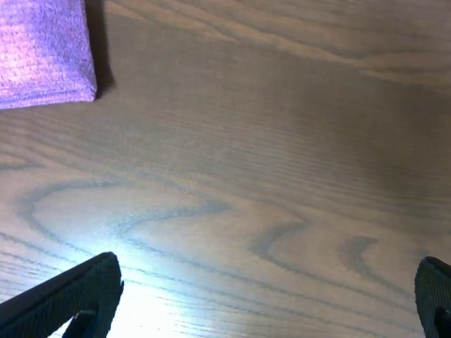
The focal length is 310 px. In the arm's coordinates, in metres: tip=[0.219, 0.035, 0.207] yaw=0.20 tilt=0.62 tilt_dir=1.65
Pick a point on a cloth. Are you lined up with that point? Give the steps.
Cloth: at (30, 69)
Where the gripper would land if lowered straight down: (247, 243)
Error right in the image ≈ -0.200 m
Error up in the image ≈ 0.156 m
Image right, in the arm's axes = (cos(yaw), sin(yaw)) = (cos(0.20), sin(0.20)) = (0.980, 0.199)
Image up, in the arm's axes = (-sin(yaw), cos(yaw)) = (-0.199, 0.980)
Move = error right * image right + error up * image up = -0.200 * (0.980, 0.199) + 0.156 * (-0.199, 0.980) = (-0.227, 0.113) m
Target = tip + move = (0.219, 0.035) + (-0.227, 0.113) = (-0.008, 0.148) m
Length of the move = sqrt((-0.227)^2 + 0.113^2) = 0.254 m
Lined up (within 0.02 m)? 0.254 >= 0.02, so no
